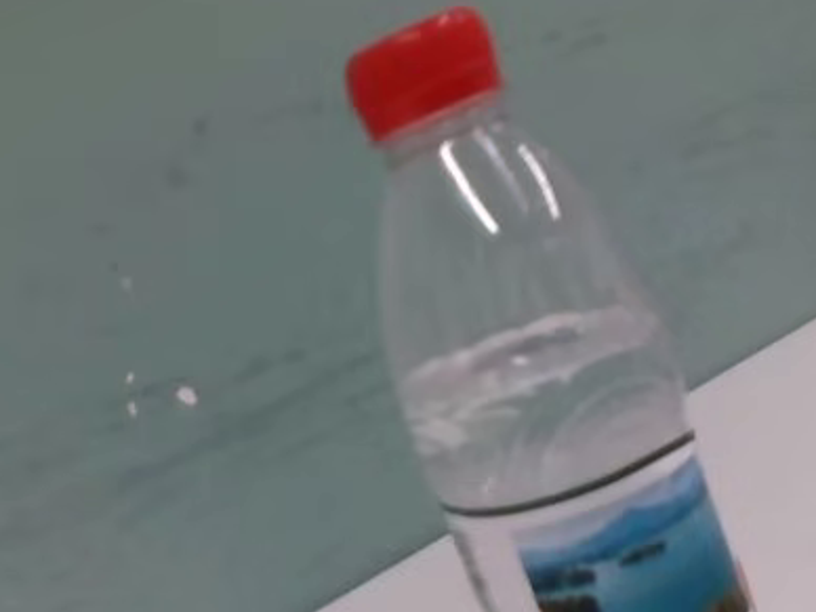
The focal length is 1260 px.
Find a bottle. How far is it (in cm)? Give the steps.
Pixel: (528, 350)
Endpoints: (423, 468), (682, 381)
Apparent size = √((682 - 423)² + (468 - 381)²) = 273 px
Actual size ≈ 6.1 cm
Distance = focal length · actual size / apparent size = 1260 · 6.1 / 273 = 28.2 cm
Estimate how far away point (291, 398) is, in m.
0.604
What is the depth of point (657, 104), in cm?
70.5
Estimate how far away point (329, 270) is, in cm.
60.9
